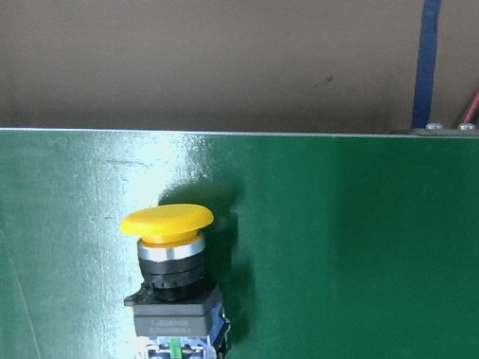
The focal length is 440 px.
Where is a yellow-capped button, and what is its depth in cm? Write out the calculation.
Pixel: (173, 223)
Edge pixels: (120, 228), (212, 221)
Apparent size = √((212 − 120)² + (228 − 221)²) = 92 px
True size ≈ 3.9 cm
Distance from the camera = focal length × true size / apparent size = 440 × 3.9 / 92 = 18.7 cm
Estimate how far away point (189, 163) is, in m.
0.205
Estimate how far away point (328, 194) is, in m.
0.203
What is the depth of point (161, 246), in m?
0.187
